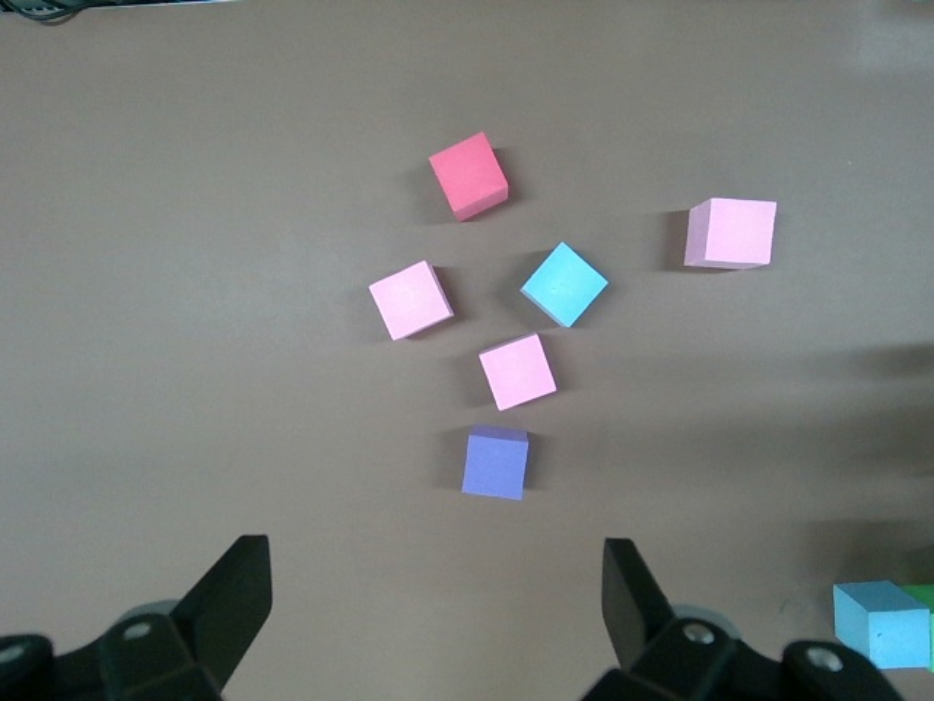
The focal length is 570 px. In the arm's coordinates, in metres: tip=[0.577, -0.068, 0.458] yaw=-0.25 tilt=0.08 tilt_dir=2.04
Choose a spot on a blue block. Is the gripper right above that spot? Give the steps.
Blue block: pixel (565, 284)
Spot straight below the gripper: (484, 399)
Gap right in the picture ≈ 0.084 m
Gap up in the picture ≈ 0.120 m
Picture right, in the arm's axes = (cos(yaw), sin(yaw)) = (cos(-0.25), sin(-0.25)) = (0.969, -0.247)
Picture up, in the arm's axes = (-sin(yaw), cos(yaw)) = (0.247, 0.969)
Move = gap right × picture right + gap up × picture up = 0.084 × (0.969, -0.247) + 0.120 × (0.247, 0.969) = (0.111, 0.096) m
Target = tip + move = (0.577, -0.068) + (0.111, 0.096) = (0.688, 0.028) m
Distance to move = √(0.111² + 0.096²) = 0.147 m
Lined up (within 0.02 m)? 0.147 ≥ 0.02, so no
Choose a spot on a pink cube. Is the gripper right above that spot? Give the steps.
Pink cube: pixel (413, 305)
Spot straight below the gripper: (484, 399)
Gap right in the picture ≈ -0.066 m
Gap up in the picture ≈ 0.102 m
Picture right, in the arm's axes = (cos(yaw), sin(yaw)) = (cos(-0.25), sin(-0.25)) = (0.969, -0.247)
Picture up, in the arm's axes = (-sin(yaw), cos(yaw)) = (0.247, 0.969)
Move = gap right × picture right + gap up × picture up = -0.066 × (0.969, -0.247) + 0.102 × (0.247, 0.969) = (-0.039, 0.115) m
Target = tip + move = (0.577, -0.068) + (-0.039, 0.115) = (0.538, 0.047) m
Distance to move = √((-0.039)² + 0.115²) = 0.121 m
Lined up (within 0.02 m)? 0.121 ≥ 0.02, so no
